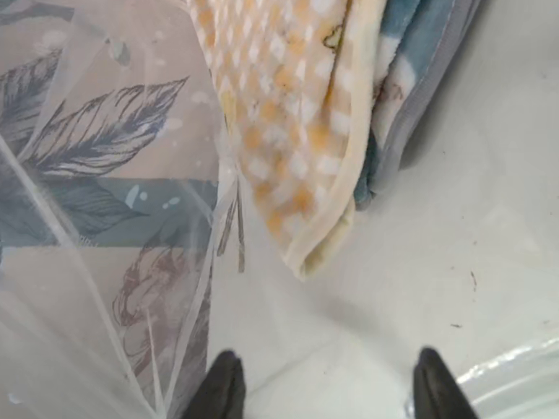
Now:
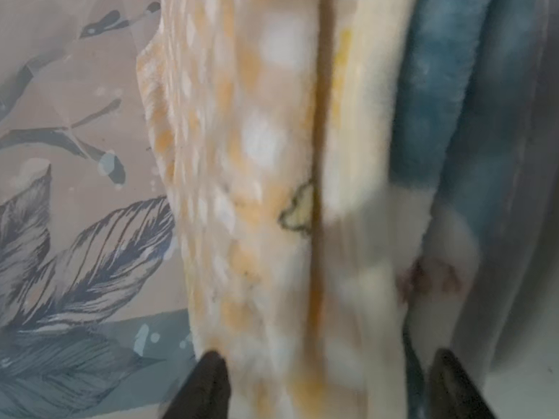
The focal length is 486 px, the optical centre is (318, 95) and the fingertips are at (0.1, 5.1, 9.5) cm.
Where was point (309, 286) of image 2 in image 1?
[329, 79]
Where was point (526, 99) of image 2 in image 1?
[450, 5]
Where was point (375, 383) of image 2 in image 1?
[354, 134]
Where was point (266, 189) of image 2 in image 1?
[317, 27]
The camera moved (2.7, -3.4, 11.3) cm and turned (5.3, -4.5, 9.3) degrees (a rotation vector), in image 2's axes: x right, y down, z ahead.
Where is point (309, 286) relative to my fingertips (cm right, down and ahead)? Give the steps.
In image 1: (329, 79)
Lens distortion: small, but non-square pixels can throw off triangulation
Depth by eye ≈ 11.7 cm
Right of the camera ≈ -0.2 cm
Down from the camera ≈ 4.3 cm
From the fingertips = (right, down, depth) - fingertips = (-0.2, 4.3, 11.7) - (0.1, 5.1, 9.5) = (-0.3, -0.8, 2.2) cm
Between the fingers? no
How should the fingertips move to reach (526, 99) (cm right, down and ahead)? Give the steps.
In image 1: (450, 5)
Lens distortion: small, but non-square pixels can throw off triangulation
Depth by eye ≈ 10.8 cm
Right of the camera = (x - centre x) · depth / focal length = (526 - 318) · 10.8 / 486 = 4.6 cm
Down from the camera = (y - centre y) · depth / focal length = (99 - 95) · 10.8 / 486 = 0.1 cm
From the fingertips = (right, down, depth) - fingertips = (4.6, 0.1, 10.8) - (0.1, 5.1, 9.5) = (4.5, -5.0, 1.3) cm
Between the fingers? no
